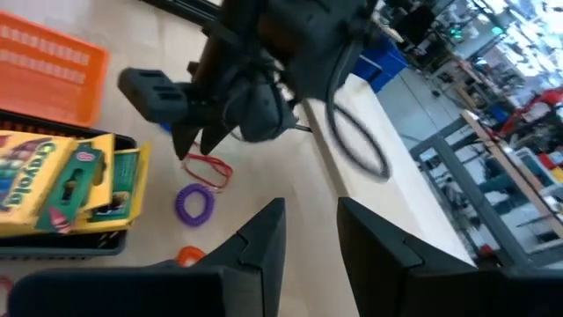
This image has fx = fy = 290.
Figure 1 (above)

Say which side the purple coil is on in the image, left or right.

left

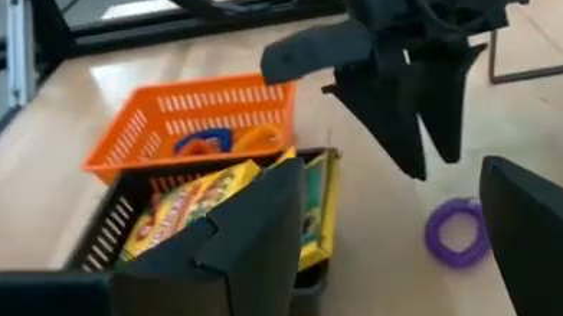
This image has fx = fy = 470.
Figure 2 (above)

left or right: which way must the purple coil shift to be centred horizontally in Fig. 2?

left

